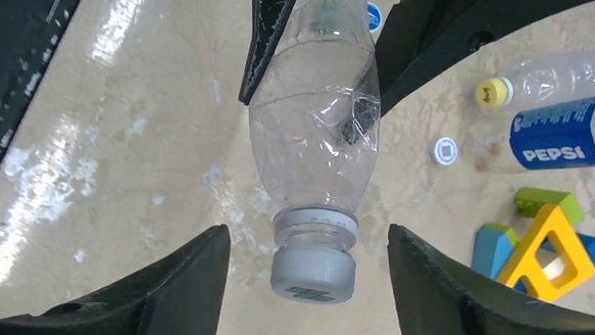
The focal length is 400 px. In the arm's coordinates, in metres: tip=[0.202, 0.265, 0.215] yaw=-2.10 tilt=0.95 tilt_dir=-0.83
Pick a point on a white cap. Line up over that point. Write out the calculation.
White cap: pixel (444, 149)
Spot straight below the gripper: (307, 235)
Gap right in the image ≈ 0.229 m
Gap up in the image ≈ 0.062 m
Image right, in the arm's axes = (cos(yaw), sin(yaw)) = (cos(-2.10), sin(-2.10)) = (-0.505, -0.863)
Image up, in the arm's axes = (-sin(yaw), cos(yaw)) = (0.863, -0.505)
Move = gap right · image right + gap up · image up = 0.229 · (-0.505, -0.863) + 0.062 · (0.863, -0.505) = (-0.062, -0.229) m
Target = tip + move = (0.202, 0.265) + (-0.062, -0.229) = (0.140, 0.036) m
Length of the move = √((-0.062)² + (-0.229)²) = 0.237 m
Lined up to begin with (within 0.02 m)? 0.237 ≥ 0.02, so no
